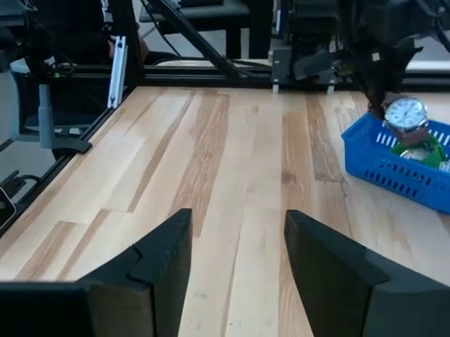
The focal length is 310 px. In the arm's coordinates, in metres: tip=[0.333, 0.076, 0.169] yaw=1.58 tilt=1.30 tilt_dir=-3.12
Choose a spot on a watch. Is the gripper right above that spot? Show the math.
Watch: pixel (405, 114)
Where the gripper would land: below the image
Gap right in the image ≈ 0.207 m
Gap up in the image ≈ 0.239 m
Image right, in the arm's axes = (cos(yaw), sin(yaw)) = (cos(1.58), sin(1.58)) = (-0.009, 1.000)
Image up, in the arm's axes = (-sin(yaw), cos(yaw)) = (-1.000, -0.009)
Move = gap right · image right + gap up · image up = 0.207 · (-0.009, 1.000) + 0.239 · (-1.000, -0.009) = (-0.241, 0.205) m
Goal = tip + move = (0.333, 0.076) + (-0.241, 0.205) = (0.092, 0.281) m
Length of the move = √((-0.241)² + 0.205²) = 0.316 m
Lined up (within 0.02 m)? 0.316 ≥ 0.02, so no
